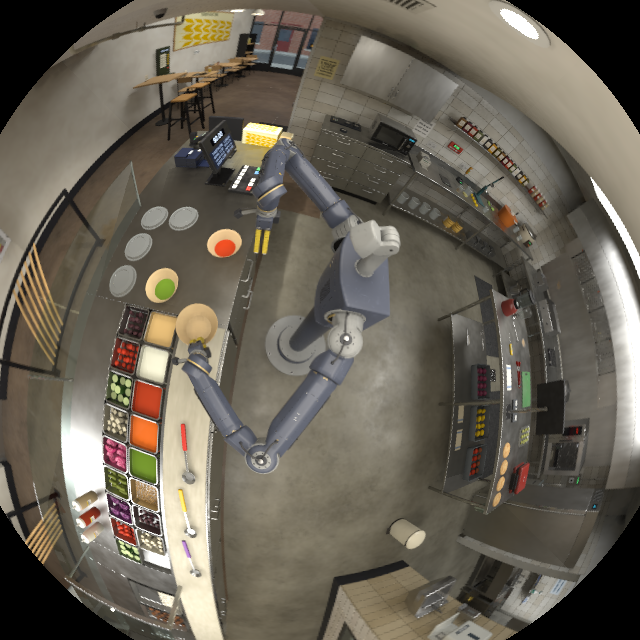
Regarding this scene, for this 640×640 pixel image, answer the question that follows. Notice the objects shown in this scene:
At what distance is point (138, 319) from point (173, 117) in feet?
16.301

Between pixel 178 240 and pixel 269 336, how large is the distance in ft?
3.583

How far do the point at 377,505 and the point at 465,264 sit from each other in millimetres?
3745

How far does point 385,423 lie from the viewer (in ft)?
6.514

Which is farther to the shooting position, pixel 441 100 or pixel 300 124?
pixel 300 124

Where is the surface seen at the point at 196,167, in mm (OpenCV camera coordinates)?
(-939, -1159, 1233)

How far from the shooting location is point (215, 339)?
0.971 meters

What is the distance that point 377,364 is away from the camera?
2.146m

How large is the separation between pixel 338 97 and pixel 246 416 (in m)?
3.582

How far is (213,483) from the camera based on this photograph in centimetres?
95.1

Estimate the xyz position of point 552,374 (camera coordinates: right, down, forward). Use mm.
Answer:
(3776, 885, 2119)

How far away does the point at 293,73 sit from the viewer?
4634mm

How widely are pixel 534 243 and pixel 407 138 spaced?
366.1cm

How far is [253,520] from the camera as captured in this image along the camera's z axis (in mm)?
1360

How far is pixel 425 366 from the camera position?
2.313 metres

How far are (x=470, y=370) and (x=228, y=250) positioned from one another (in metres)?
2.730

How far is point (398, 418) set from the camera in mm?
2039

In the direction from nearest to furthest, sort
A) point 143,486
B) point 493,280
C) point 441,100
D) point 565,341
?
1. point 143,486
2. point 441,100
3. point 565,341
4. point 493,280

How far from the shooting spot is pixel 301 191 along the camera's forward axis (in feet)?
8.411

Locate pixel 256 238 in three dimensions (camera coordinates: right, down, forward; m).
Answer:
(-0.216, -0.277, 0.703)

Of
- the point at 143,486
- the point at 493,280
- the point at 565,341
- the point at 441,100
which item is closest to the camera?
the point at 143,486

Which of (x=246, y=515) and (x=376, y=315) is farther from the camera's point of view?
(x=246, y=515)

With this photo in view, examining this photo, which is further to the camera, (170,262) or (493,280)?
(493,280)
